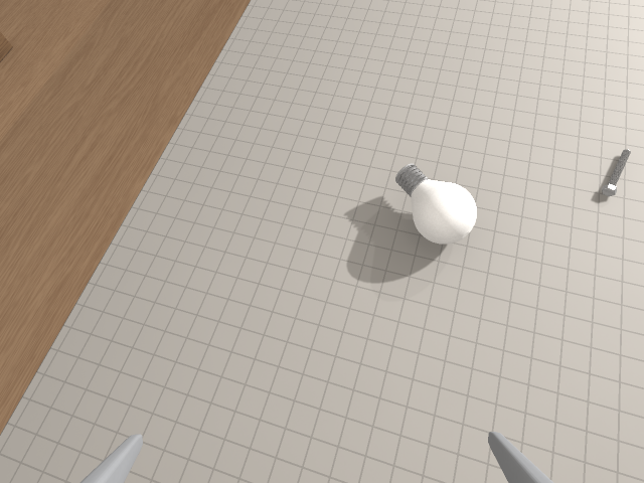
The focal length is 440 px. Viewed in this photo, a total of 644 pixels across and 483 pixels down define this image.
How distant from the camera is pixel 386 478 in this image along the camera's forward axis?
19.2cm

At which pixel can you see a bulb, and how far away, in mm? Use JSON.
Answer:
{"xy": [438, 206], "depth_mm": 217}

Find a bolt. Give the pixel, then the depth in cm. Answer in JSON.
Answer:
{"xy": [616, 174], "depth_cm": 24.6}

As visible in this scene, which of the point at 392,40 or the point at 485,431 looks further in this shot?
the point at 392,40

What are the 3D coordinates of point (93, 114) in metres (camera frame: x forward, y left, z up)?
(1.300, 0.669, 0.372)

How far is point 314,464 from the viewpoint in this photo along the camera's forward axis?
197 mm

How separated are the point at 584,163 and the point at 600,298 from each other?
0.083m

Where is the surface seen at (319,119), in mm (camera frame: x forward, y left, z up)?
(289, 2, 79)

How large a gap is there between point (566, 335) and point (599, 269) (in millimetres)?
42

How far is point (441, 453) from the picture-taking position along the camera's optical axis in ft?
0.639

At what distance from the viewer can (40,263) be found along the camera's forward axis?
108.3cm

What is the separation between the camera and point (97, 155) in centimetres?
122.6

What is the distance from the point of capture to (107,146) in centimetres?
123.8

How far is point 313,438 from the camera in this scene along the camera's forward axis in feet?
0.663

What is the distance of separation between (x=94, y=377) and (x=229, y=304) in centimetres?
7.6

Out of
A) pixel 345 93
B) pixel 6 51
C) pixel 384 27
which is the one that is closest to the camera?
pixel 345 93

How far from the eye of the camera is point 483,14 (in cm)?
32.0

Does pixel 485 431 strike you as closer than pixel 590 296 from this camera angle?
Yes

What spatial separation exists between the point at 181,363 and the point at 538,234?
19.8 centimetres
